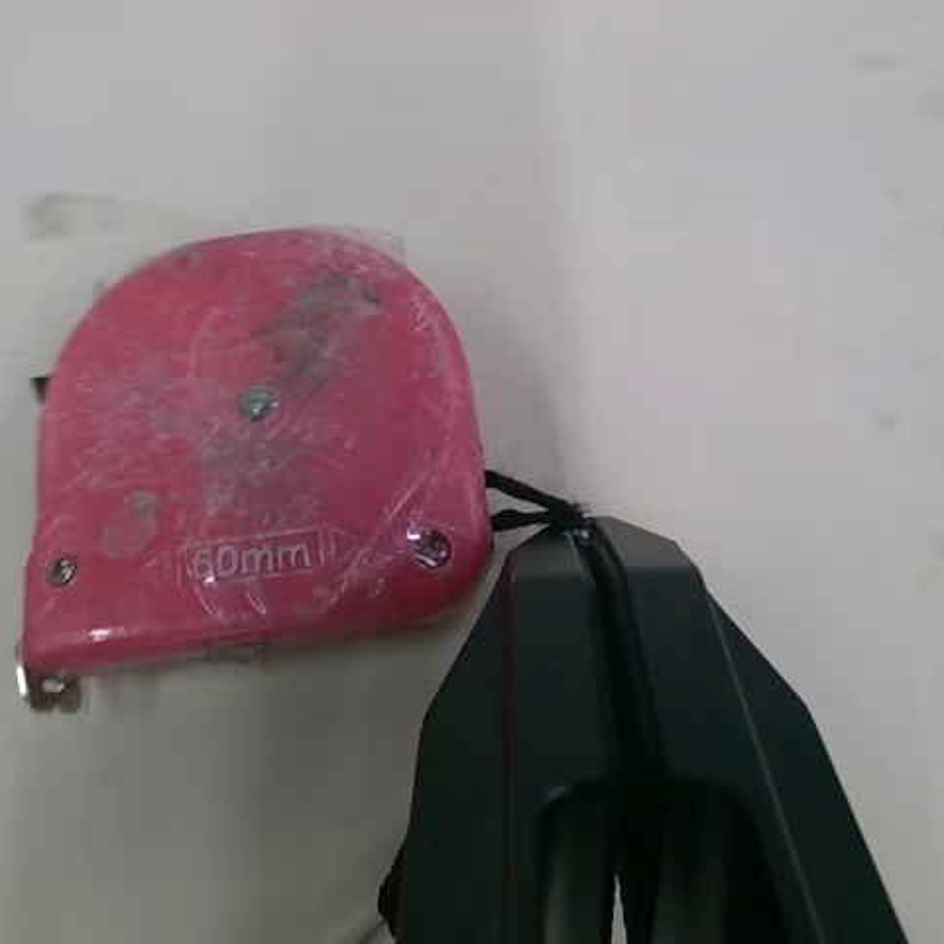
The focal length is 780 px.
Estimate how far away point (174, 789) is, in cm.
9.2
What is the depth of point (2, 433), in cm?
10.7
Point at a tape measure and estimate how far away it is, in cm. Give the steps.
Pixel: (248, 443)
Endpoints: (38, 483), (473, 404)
Size in pixels = sqrt((473 - 38)^2 + (483 - 404)^2) = 442 px
Actual size ≈ 5.2 cm
Distance from the camera = focal length * actual size / size in pixels = 780 * 5.2 / 442 = 9.2 cm
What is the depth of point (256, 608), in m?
0.083
